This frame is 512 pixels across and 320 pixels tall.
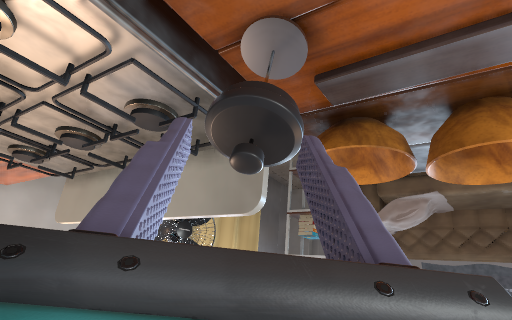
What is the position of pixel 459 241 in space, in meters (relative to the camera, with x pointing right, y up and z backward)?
(1.752, -0.702, -2.723)

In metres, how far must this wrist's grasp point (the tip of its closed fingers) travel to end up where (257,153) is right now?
0.07

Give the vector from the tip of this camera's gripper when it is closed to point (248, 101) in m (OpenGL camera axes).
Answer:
(0.000, 0.040, -0.067)

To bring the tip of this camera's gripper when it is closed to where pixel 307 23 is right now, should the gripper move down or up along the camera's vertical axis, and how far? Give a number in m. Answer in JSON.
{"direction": "up", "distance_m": 0.156}

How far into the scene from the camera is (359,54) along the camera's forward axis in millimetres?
429

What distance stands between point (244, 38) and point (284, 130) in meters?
0.17

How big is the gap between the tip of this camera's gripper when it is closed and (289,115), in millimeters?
87

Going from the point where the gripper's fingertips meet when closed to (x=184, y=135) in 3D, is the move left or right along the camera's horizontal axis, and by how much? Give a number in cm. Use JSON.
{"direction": "left", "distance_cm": 3.3}

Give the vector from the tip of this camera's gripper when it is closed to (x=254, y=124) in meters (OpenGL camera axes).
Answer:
(0.005, 0.022, -0.083)

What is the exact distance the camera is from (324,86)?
476mm

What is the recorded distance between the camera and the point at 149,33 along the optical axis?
15.57 inches

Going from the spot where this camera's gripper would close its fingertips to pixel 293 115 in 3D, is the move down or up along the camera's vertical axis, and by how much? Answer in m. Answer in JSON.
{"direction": "up", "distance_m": 0.029}

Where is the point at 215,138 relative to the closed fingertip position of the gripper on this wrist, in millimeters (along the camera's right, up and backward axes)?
(-34, 11, -108)

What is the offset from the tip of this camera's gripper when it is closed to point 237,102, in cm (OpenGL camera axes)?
(-1.0, 4.0, -7.0)

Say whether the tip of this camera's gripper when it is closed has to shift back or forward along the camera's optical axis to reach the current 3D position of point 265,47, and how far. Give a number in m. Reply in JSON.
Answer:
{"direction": "forward", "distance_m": 0.198}

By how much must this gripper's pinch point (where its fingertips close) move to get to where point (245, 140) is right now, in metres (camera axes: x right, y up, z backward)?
(-0.004, 0.008, -0.100)

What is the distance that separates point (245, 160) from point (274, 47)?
0.635 ft

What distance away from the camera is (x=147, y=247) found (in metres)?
0.07

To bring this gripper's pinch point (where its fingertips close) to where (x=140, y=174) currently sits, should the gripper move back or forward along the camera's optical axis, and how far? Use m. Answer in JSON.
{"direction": "back", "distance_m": 0.083}

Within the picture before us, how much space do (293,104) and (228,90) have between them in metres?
0.06
